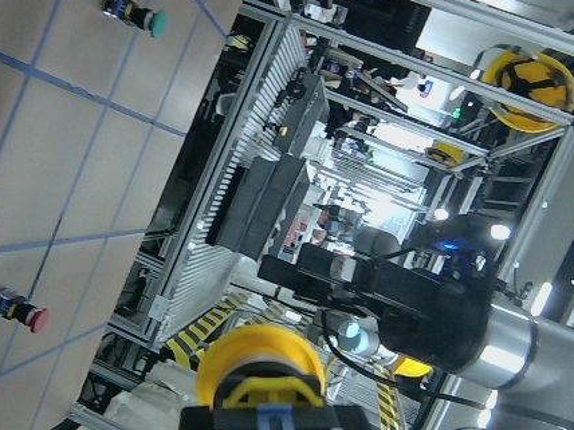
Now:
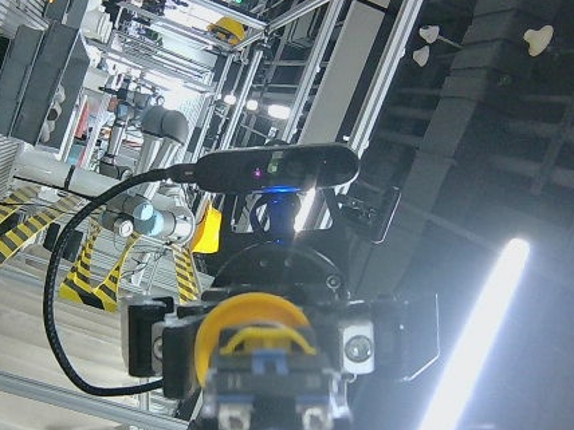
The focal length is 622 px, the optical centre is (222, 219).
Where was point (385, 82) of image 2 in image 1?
out of view
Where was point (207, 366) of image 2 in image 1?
moved
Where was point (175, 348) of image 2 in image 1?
moved
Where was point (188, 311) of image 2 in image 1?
moved
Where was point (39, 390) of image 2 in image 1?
out of view
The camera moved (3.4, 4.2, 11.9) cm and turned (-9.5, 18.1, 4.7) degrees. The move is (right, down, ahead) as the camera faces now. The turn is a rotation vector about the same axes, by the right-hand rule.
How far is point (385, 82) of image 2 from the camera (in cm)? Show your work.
Match in image 1: out of view, so can't triangulate
Depth ~ 121.5 cm
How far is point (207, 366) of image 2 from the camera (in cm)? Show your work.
Match in image 1: it moved, so can't triangulate
Depth ~ 23.0 cm
